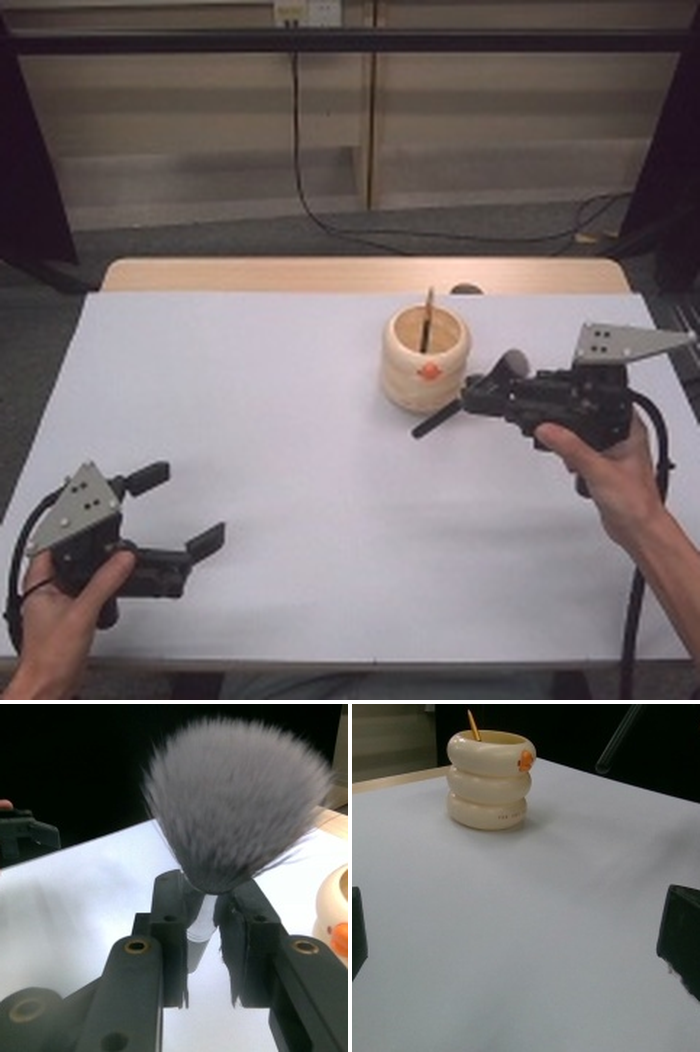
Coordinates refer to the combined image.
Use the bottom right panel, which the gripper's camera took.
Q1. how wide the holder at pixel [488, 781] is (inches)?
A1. 3.8 in

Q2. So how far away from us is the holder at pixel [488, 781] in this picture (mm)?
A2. 345 mm

